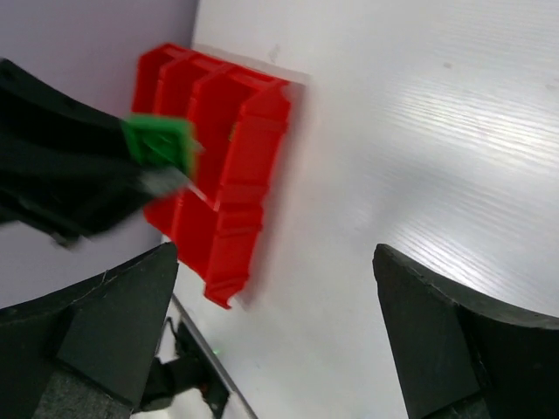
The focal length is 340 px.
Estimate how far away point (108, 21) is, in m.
0.579
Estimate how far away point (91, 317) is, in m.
0.085
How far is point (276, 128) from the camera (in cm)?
43.9
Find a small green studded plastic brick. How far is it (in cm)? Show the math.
Location: (158, 140)
Endpoints: (125, 139), (193, 148)
Apparent span = √((193 - 125)² + (148 - 139)²) = 69 px
Actual span ≈ 4.2 cm
Depth = focal length · actual span / apparent span = 340 · 4.2 / 69 = 20.7 cm
